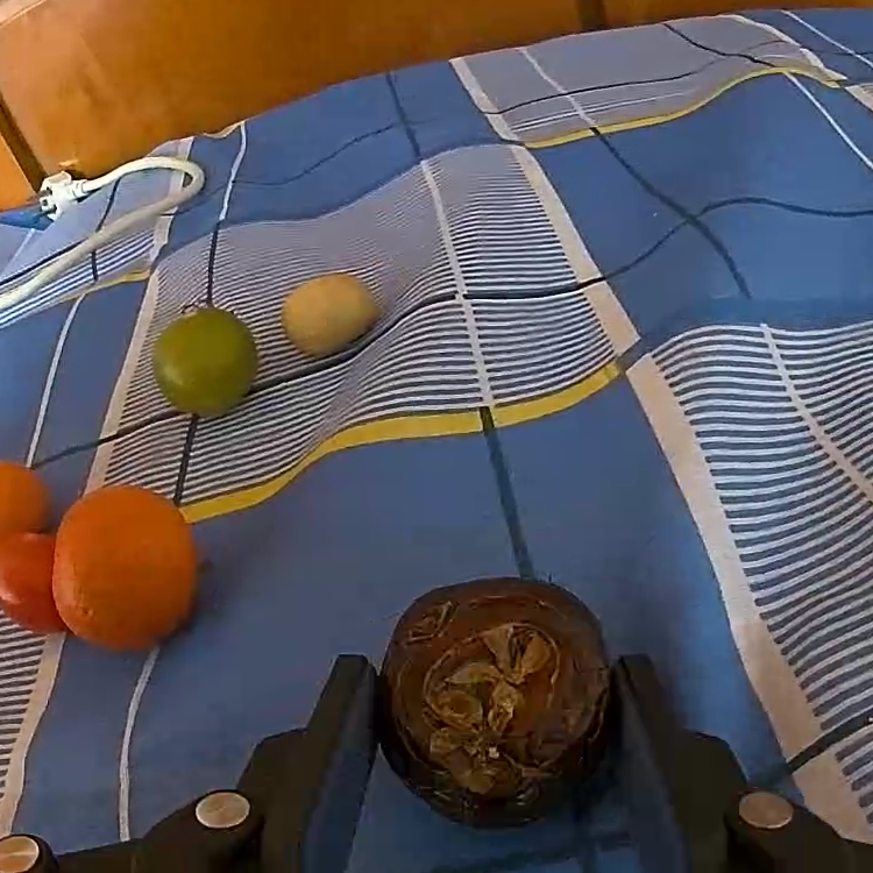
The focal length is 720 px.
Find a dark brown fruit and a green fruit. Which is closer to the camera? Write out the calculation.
Dark brown fruit: at (496, 675), depth ≈ 10.7 cm
Green fruit: at (205, 349), depth ≈ 19.8 cm
Depths: 10.7 < 19.8
Answer: dark brown fruit
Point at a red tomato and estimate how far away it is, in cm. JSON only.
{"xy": [25, 560], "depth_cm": 15.7}
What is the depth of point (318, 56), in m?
0.38
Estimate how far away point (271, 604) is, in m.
0.16
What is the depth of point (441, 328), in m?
0.21
